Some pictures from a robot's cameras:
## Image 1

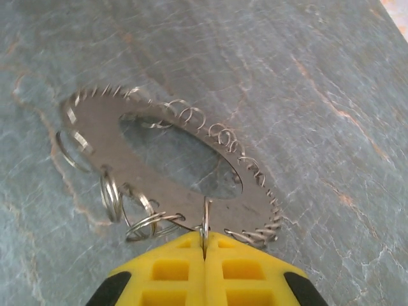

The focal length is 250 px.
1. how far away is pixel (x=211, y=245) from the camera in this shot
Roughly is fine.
8 cm
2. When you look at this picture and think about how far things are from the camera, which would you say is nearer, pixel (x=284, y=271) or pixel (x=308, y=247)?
pixel (x=284, y=271)
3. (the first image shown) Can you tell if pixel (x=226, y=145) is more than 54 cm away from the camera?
no
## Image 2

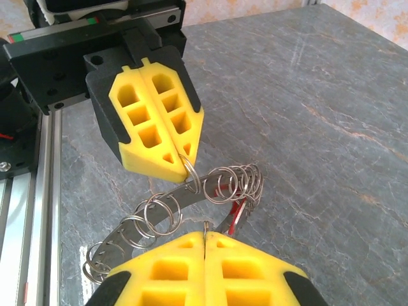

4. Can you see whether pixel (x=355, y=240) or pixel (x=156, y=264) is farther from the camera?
pixel (x=355, y=240)
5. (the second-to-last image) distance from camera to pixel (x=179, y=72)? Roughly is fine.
24 cm
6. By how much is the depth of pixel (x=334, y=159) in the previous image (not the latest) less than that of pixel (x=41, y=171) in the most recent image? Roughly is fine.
6 cm
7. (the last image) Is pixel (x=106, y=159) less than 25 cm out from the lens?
no
